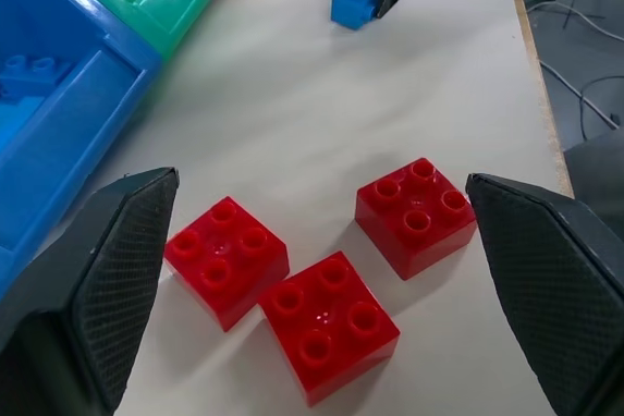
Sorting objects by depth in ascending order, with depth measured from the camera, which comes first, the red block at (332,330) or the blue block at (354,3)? the red block
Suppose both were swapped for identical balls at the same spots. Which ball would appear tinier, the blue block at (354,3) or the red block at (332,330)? the blue block
